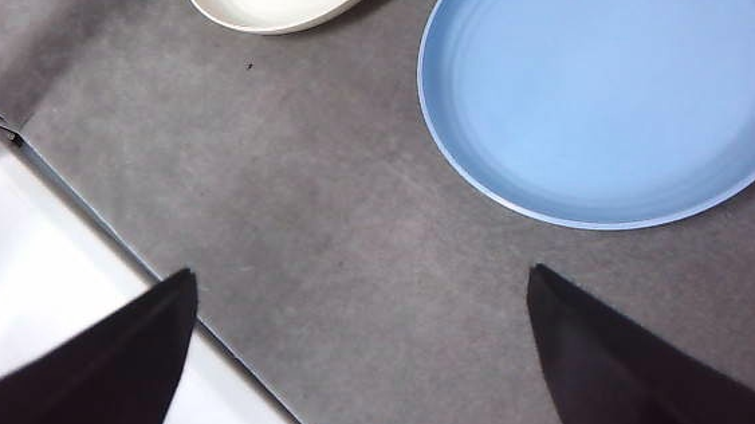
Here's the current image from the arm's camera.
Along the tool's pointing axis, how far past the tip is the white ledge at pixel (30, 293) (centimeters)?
26.2 centimetres
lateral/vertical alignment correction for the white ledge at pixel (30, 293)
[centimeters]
left 23.7 centimetres / down 18.6 centimetres
